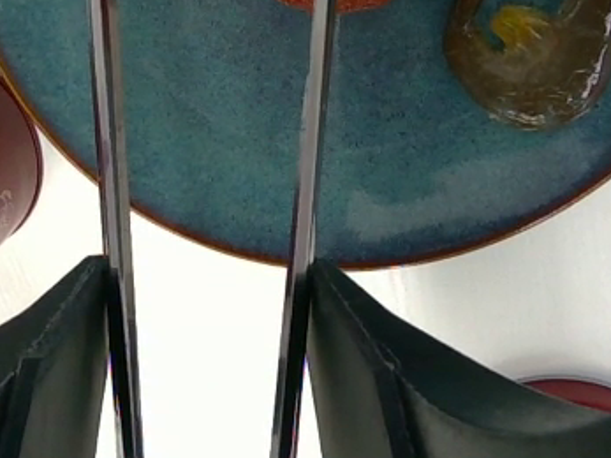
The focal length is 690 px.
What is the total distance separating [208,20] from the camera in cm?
20.7

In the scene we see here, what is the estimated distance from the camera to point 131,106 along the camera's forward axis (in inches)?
8.31

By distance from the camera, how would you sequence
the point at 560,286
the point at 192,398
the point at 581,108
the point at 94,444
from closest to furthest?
the point at 94,444, the point at 581,108, the point at 560,286, the point at 192,398

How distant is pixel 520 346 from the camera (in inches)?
10.51

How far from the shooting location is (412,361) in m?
0.092

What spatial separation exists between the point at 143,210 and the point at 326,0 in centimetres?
8.6

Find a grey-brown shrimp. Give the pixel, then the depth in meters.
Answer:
[560,34], 0.192 meters

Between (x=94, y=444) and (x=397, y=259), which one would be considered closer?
(x=94, y=444)

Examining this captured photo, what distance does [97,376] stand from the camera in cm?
12.7

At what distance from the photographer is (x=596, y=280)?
25.2 cm

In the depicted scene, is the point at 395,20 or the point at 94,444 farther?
the point at 395,20

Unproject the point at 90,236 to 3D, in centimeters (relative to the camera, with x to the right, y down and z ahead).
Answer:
(-8.3, 0.3, 25.8)

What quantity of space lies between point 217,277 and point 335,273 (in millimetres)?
134

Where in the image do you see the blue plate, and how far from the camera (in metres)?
(490,175), 0.213 metres

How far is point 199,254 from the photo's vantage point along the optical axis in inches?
10.16

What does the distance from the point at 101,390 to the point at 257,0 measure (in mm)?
127

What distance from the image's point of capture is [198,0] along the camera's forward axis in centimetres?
20.4

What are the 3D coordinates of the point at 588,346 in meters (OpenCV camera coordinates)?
(0.101, 0.041, 0.265)
